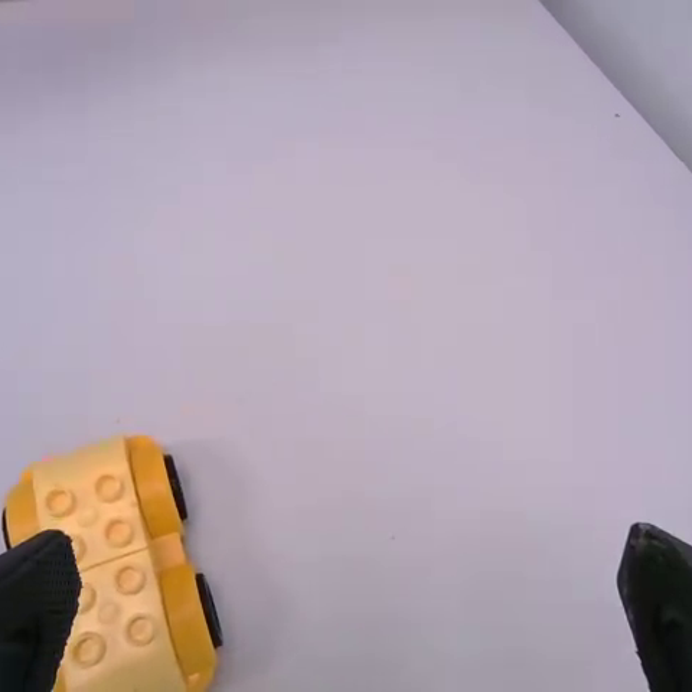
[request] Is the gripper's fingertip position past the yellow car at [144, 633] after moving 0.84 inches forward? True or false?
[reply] False.
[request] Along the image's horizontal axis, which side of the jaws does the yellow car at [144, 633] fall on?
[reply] Left.
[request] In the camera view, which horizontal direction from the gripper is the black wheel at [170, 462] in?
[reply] Left.
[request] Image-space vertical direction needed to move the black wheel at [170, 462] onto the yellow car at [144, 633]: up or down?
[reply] Down.
